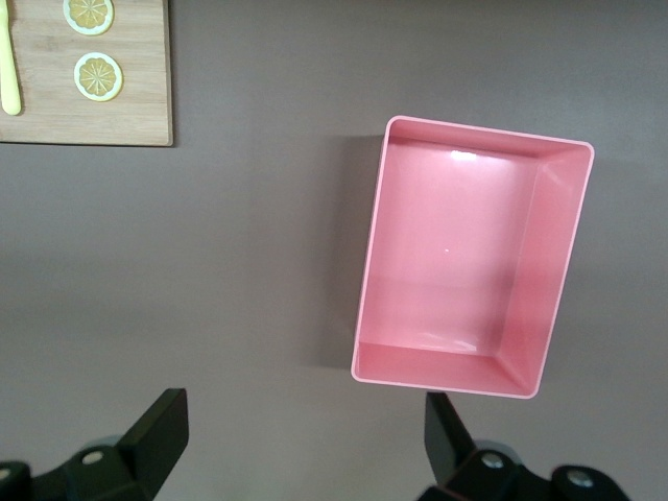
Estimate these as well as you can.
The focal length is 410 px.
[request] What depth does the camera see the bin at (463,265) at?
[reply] 58.2 cm
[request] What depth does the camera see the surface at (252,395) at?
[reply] 61.3 cm
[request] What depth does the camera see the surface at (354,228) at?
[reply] 56.9 cm
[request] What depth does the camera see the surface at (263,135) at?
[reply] 54.4 cm
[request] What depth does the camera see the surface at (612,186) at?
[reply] 56.4 cm
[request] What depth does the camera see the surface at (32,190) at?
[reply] 55.0 cm
